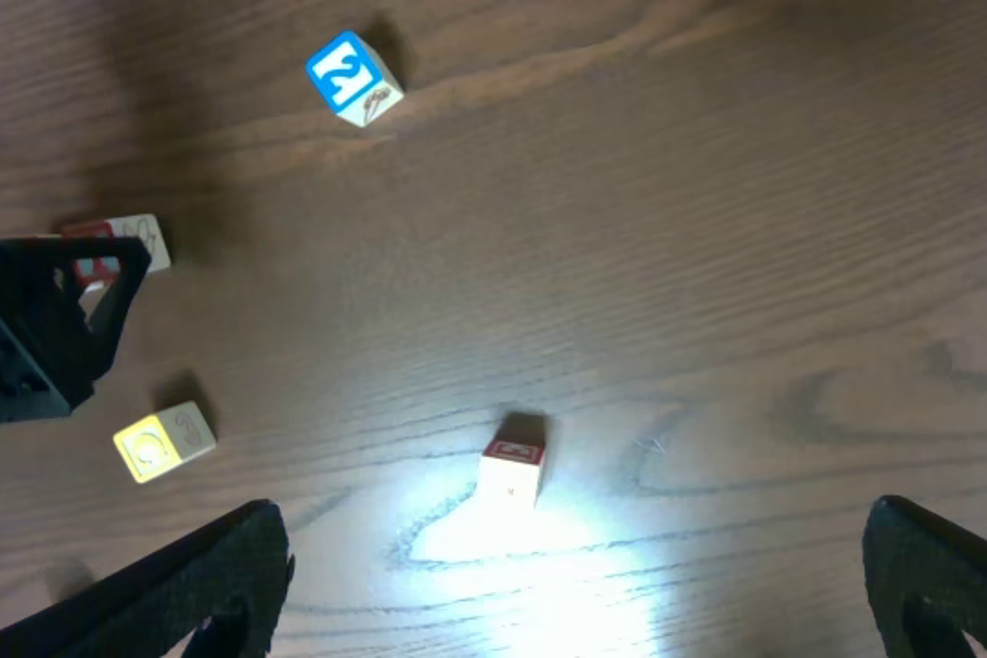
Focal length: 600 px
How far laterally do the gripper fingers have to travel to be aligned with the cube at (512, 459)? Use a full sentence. The arm's lateral step to align the jaws with the cube at (512, 459) is 28 millimeters to the left.
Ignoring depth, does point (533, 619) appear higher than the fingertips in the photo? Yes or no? No.
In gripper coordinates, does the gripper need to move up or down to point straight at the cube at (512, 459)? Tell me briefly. It's down in the gripper's frame.
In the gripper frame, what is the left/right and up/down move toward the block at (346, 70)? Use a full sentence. To center the block at (346, 70) on the tool axis, the gripper moves 107 millimeters to the left and 65 millimeters up.
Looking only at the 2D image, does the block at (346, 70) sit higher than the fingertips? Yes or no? Yes.
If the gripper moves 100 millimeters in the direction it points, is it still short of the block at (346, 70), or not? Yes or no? yes
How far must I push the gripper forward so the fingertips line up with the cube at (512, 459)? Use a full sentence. The axial distance from the jaws to the cube at (512, 459) is 173 millimeters.
